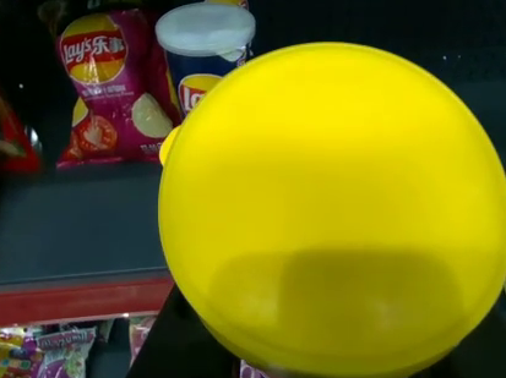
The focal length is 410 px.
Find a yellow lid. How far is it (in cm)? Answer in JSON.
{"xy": [336, 208], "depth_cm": 6.9}
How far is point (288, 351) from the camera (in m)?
0.064
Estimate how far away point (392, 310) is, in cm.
6.4
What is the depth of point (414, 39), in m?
0.565
